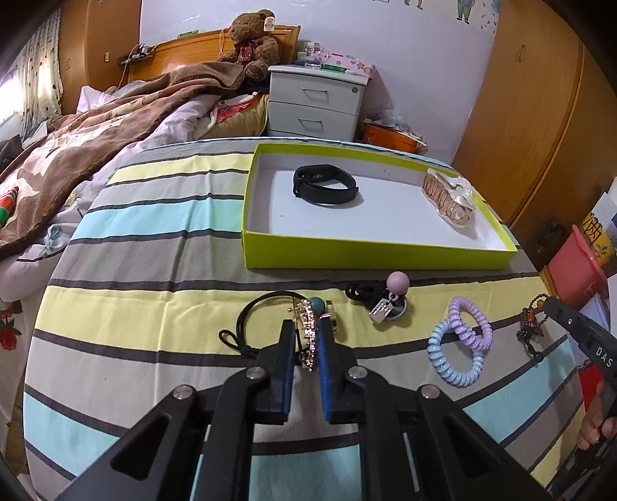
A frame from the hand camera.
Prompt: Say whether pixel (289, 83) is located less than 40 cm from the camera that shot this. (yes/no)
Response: No

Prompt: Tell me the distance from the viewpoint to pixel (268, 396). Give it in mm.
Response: 69

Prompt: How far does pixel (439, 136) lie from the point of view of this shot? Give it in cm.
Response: 109.1

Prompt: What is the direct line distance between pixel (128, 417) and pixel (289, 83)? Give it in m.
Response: 1.054

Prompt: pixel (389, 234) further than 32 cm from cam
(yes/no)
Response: No

